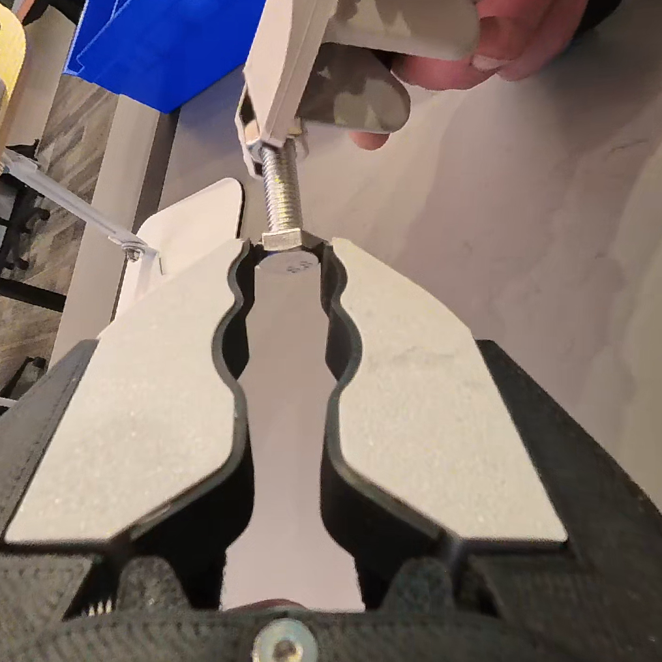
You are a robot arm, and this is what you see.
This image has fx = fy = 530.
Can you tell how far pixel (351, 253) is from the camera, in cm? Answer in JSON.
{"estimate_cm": 11.8}
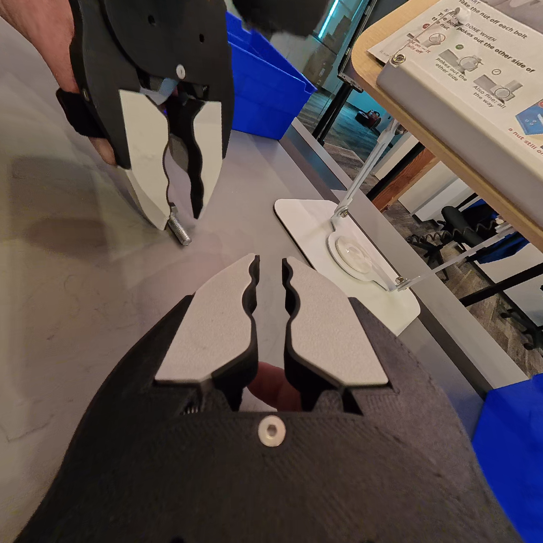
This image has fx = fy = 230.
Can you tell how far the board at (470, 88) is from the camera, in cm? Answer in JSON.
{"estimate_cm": 19.6}
